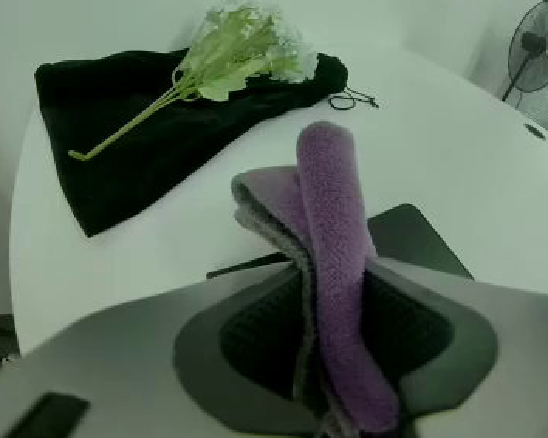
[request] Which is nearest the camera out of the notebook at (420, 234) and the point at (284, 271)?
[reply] The point at (284, 271) is closer to the camera.
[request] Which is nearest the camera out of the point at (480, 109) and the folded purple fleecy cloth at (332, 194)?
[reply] The folded purple fleecy cloth at (332, 194) is closer to the camera.
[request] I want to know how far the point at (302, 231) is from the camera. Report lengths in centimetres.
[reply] Roughly 10.5 centimetres.
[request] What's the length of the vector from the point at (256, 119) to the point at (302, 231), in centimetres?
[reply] Approximately 14.2 centimetres.
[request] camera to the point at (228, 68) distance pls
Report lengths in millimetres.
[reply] 207 millimetres.
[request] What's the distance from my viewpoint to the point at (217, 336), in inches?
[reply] 2.5 inches or so.
